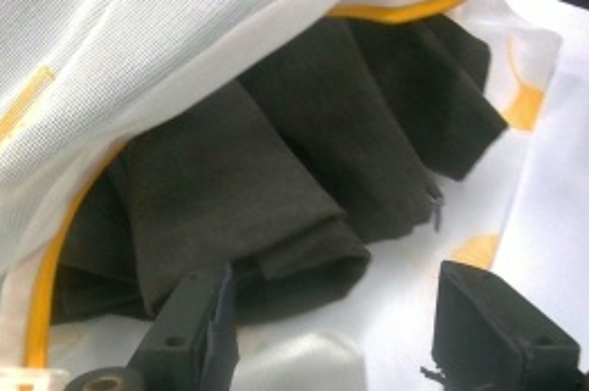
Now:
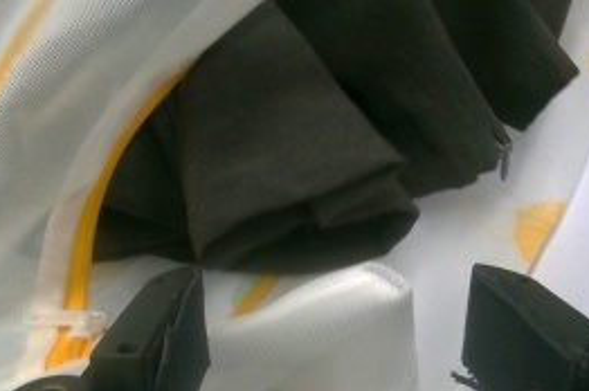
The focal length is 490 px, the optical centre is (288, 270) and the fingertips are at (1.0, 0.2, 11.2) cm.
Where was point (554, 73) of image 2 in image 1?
[486, 126]
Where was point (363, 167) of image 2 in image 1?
[304, 220]
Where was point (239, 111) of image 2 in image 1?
[185, 171]
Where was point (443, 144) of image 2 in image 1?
[381, 197]
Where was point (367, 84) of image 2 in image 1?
[310, 140]
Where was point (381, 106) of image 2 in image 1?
[323, 160]
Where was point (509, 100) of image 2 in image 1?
[448, 151]
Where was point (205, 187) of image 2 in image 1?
[151, 247]
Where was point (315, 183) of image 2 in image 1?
[258, 238]
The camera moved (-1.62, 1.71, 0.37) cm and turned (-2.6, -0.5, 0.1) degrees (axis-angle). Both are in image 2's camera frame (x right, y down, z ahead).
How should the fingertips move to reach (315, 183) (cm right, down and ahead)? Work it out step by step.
In image 1: (258, 238)
Lens distortion: small
Corrected for the turn = (258, 238) rotated by (2.6, 0.5, -0.1) degrees = (262, 216)
Disparity in x = 262 − 315 = -53 px
Pixels from centre = 262 − 288 = -26 px
Depth = (focal length × move right − pixels from centre × move ahead) / disparity = (490 × (-1.62) − (-26) × 0.37) / (-53) = (-793.8 − (-9.62)) / (-53) = -784.18 / (-53) = 14.8 cm
Right of the camera = (x − centre x) × depth / focal length = (315 − 288) × 14.8 / 490 = 0.8 cm
Down from the camera = (y − centre y) × depth / focal length = (183 − 270) × 14.8 / 490 = -2.6 cm
Offset = (right, down, depth) − fingertips = (0.8, -2.6, 14.8) − (1.0, 0.2, 11.2) = (-0.2, -2.8, 3.6) cm
Between the fingers? no
